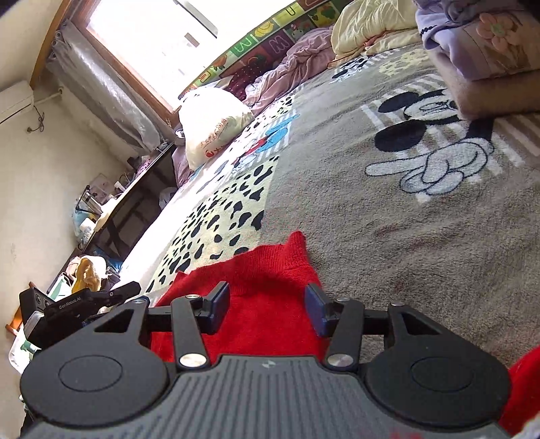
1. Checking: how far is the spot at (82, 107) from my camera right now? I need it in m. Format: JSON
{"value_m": 1.598}
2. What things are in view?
A bed with a grey patterned sheet, red cloth, pillows, folded bedding, a window with a curtain, a dark table by the wall, and black gripper parts are in view.
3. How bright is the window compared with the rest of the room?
The window is very bright and washed out, while the rest of the room is more softly lit.
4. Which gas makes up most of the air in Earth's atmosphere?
Nitrogen
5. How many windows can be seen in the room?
There is one window in view.
